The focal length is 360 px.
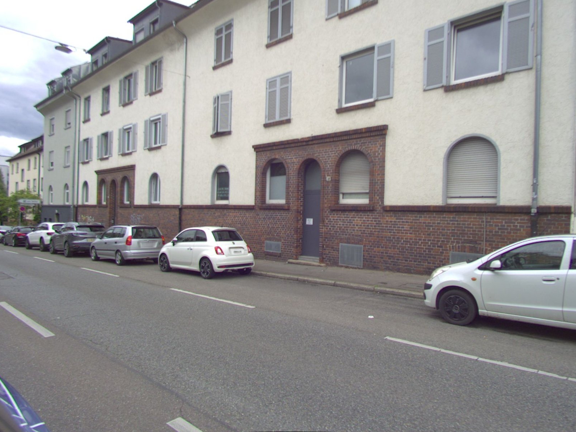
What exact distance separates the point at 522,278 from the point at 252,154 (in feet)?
37.2

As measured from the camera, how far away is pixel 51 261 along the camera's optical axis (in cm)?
1540

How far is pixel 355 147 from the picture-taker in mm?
11380

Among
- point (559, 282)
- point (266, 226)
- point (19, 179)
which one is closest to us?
point (559, 282)

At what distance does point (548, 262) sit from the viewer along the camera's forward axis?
5.84m

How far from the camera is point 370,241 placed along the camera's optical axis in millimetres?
11036

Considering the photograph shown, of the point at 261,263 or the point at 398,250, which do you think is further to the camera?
the point at 261,263

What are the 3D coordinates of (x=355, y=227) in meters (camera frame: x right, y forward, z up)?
(2.15, 11.38, -0.36)

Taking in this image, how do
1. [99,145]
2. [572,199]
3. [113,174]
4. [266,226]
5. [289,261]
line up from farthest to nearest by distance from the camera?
1. [99,145]
2. [113,174]
3. [266,226]
4. [289,261]
5. [572,199]

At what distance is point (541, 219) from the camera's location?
8.13 meters

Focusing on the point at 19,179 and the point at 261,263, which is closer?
the point at 261,263

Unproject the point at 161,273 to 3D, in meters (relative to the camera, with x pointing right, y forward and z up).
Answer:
(-4.15, 11.83, -1.82)

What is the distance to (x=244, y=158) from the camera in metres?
15.1

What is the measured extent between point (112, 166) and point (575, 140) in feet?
79.9

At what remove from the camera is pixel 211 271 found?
33.4 ft

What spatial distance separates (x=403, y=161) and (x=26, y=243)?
75.4 ft

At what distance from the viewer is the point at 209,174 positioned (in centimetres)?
1677

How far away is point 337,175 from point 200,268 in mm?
5267

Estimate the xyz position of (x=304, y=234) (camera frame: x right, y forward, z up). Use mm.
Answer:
(610, 13223, -673)

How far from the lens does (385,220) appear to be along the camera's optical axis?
35.2 feet

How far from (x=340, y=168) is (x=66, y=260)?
1259 cm

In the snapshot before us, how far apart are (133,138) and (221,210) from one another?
32.2 ft

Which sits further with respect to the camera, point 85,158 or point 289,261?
point 85,158
